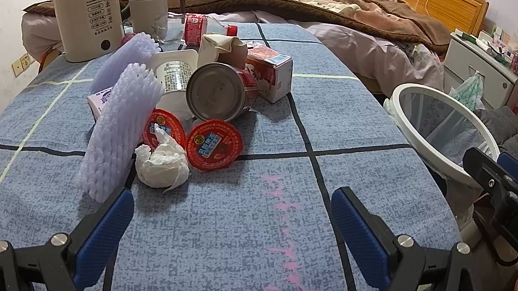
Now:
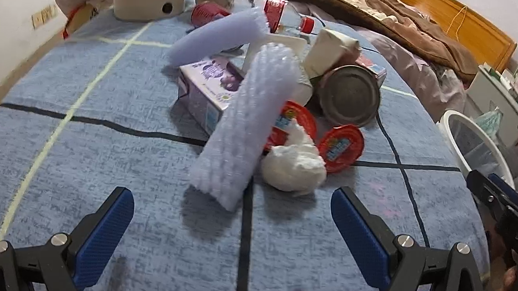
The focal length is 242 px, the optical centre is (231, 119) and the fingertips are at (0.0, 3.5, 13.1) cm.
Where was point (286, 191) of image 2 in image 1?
[155, 187]
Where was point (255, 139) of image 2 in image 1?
[116, 146]
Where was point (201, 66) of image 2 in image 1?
[102, 93]
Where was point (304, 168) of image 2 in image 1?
[153, 165]
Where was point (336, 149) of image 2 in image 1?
[207, 145]
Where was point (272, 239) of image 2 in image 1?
[138, 228]
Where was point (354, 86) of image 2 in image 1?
[215, 83]
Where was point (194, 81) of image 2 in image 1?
[96, 106]
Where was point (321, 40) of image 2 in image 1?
[204, 46]
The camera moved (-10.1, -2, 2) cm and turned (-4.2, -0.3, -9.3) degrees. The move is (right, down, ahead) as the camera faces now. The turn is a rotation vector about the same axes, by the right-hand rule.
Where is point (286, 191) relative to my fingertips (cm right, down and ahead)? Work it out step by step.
Match in image 1: (155, 187)
Lens distortion: small
Corrected for the turn = (155, 187) rotated by (4.2, 0.3, 9.3) degrees = (149, 155)
Disparity in x = 149 - 286 = -137 px
Pixels from centre = 149 - 231 = -82 px
Depth = (focal length * move right - pixels from centre * move ahead) / disparity = (242 * (-10.1) - (-82) * 2) / (-137) = (-2444.2 - (-164)) / (-137) = -2280.2 / (-137) = 16.6 cm
Right of the camera ≈ 4.0 cm
Down from the camera ≈ 5.1 cm
From the fingertips = (right, down, depth) - fingertips = (4.0, 5.1, 16.6) - (0.0, 3.5, 13.1) = (4.0, 1.6, 3.5) cm
Between the fingers? no
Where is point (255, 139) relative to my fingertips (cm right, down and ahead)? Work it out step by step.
Match in image 1: (116, 146)
Lens distortion: too large to triangulate
Depth by eye ≈ 14.4 cm
Right of the camera = (x - centre x) * depth / focal length = (255 - 231) * 14.4 / 242 = 1.4 cm
Down from the camera = (y - centre y) * depth / focal length = (139 - 119) * 14.4 / 242 = 1.2 cm
From the fingertips = (right, down, depth) - fingertips = (1.4, 1.2, 14.4) - (0.0, 3.5, 13.1) = (1.4, -2.3, 1.3) cm
Between the fingers? no
